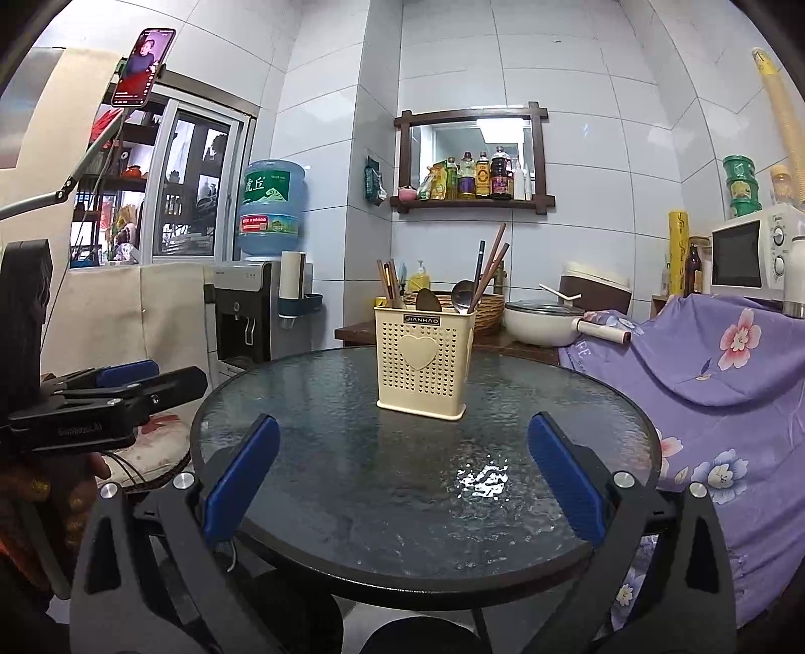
Q1. Is the cream perforated utensil holder at (x=423, y=348) less than 18cm in width?
[A] Yes
[B] No
A1. [A] Yes

Q2. The location of the wooden stick at (x=490, y=273): how do I move the cream perforated utensil holder at (x=423, y=348) there, using the camera's left/right, up/down and forward/back?
[A] 9.8cm to the left, 10.6cm down, 0.1cm back
[B] 9.8cm to the right, 10.6cm down, 0.1cm back
[C] 9.8cm to the left, 10.6cm up, 0.1cm back
[D] 9.8cm to the right, 10.6cm up, 0.1cm back
A2. [D] 9.8cm to the right, 10.6cm up, 0.1cm back

